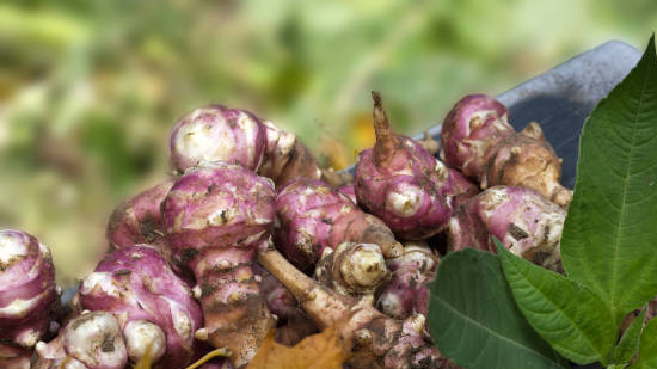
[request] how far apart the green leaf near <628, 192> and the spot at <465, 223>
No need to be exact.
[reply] Approx. 0.09 meters.
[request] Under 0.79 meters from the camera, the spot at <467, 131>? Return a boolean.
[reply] True
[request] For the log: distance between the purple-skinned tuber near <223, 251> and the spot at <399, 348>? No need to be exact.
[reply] Approx. 0.07 meters.
